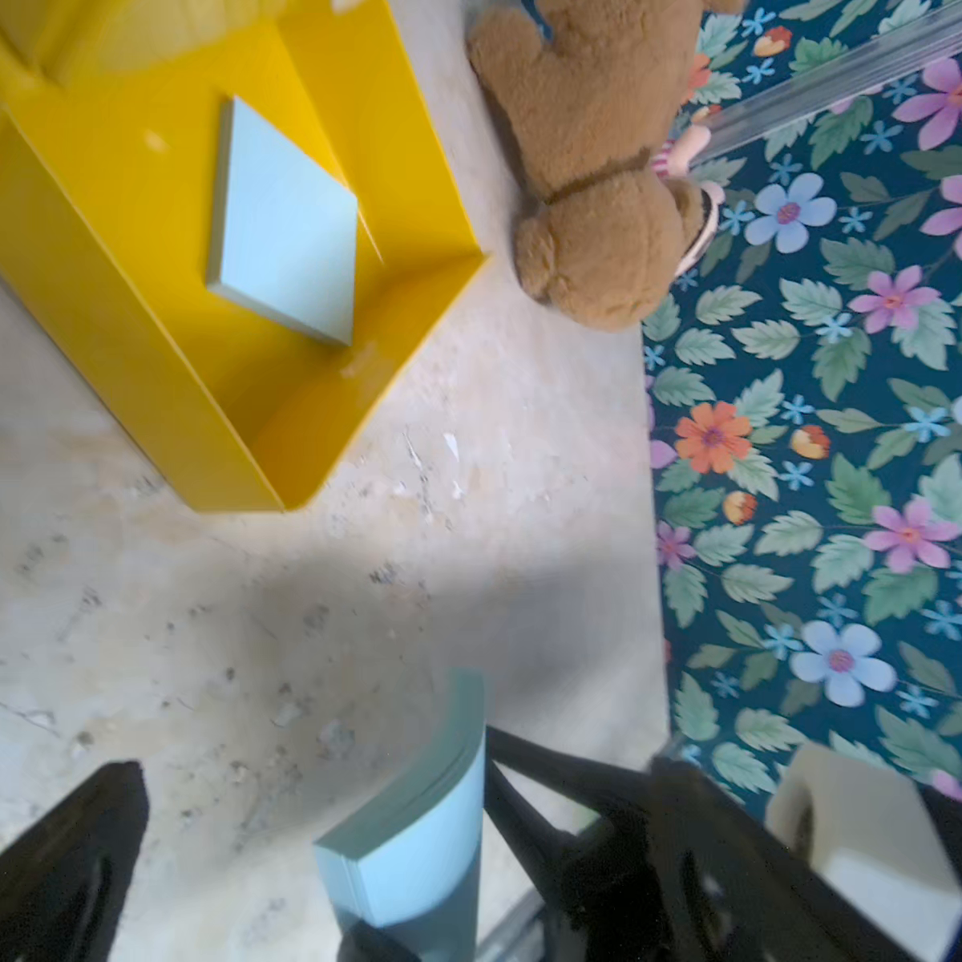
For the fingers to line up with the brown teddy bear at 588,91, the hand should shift 13 centimeters to the right.
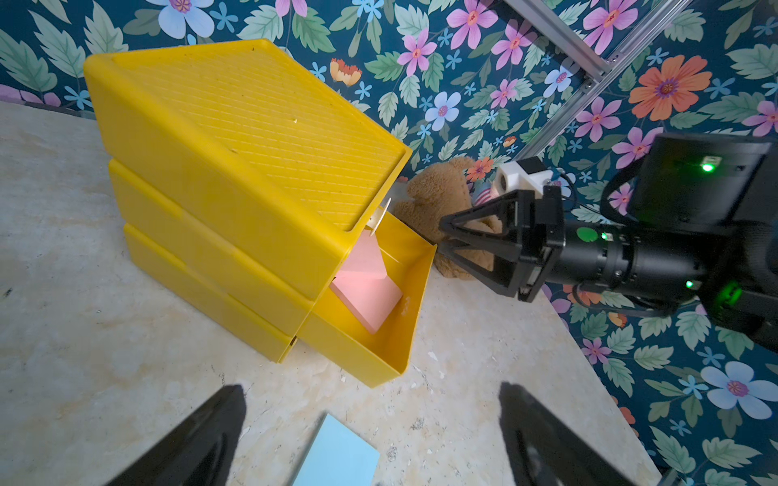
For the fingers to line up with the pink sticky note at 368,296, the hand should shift 1 centimeter to the left.
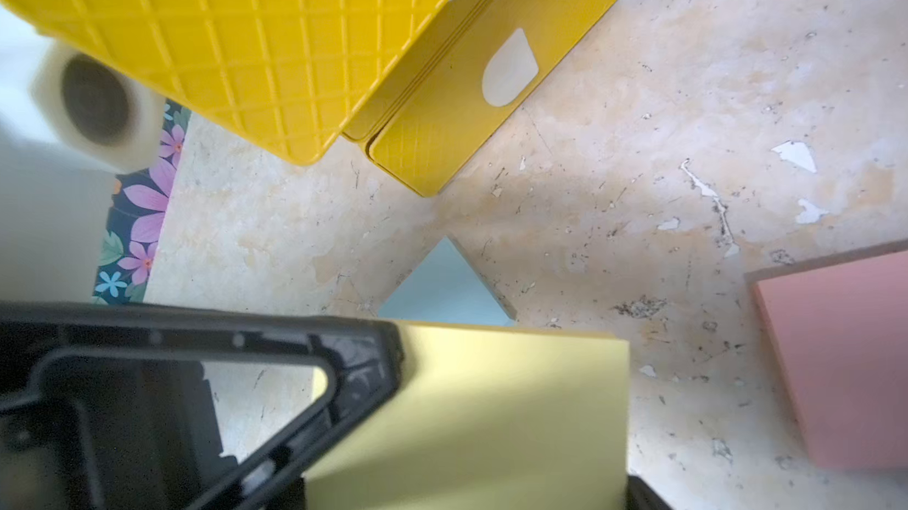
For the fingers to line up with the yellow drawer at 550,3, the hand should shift 5 centimeters to the right.
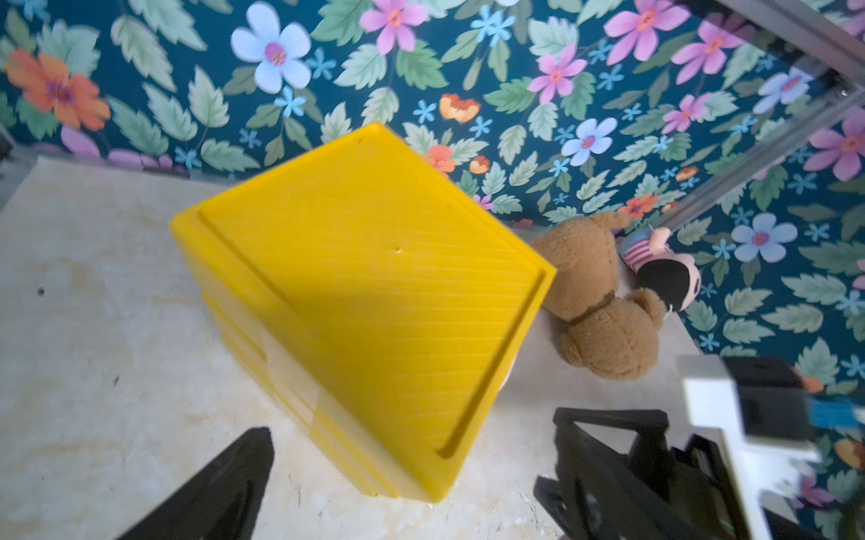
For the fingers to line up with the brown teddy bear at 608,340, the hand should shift 27 centimeters to the right.
